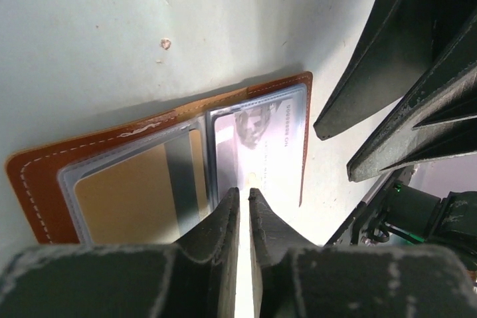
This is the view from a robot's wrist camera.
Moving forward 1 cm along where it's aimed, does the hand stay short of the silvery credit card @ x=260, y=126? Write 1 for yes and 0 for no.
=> 1
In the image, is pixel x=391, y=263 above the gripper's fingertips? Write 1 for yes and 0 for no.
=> 0.
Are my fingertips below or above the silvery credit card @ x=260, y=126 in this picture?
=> Below.
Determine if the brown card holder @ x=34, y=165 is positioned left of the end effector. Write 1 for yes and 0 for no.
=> 1
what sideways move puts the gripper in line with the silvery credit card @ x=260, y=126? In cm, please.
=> Right by 0.9 cm.
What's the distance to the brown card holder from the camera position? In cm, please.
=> 8.3 cm.
